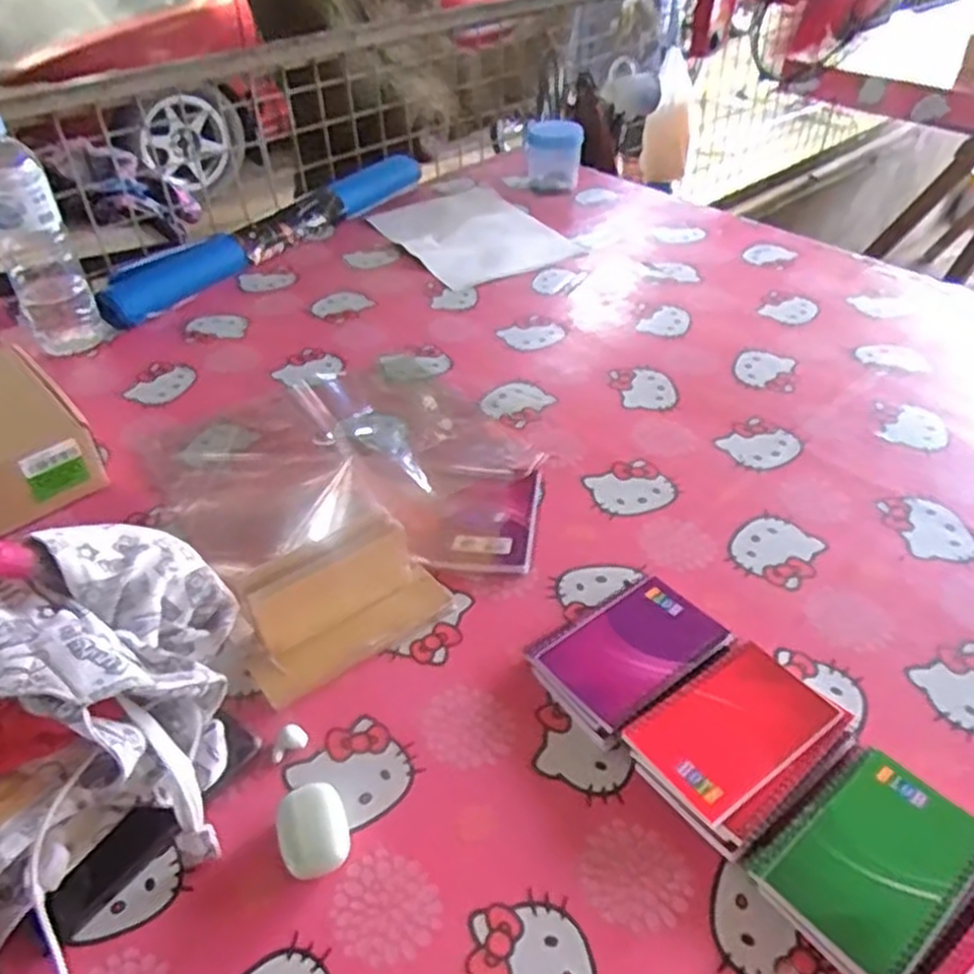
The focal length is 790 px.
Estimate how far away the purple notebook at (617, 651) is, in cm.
60.6
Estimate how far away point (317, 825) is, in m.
0.489
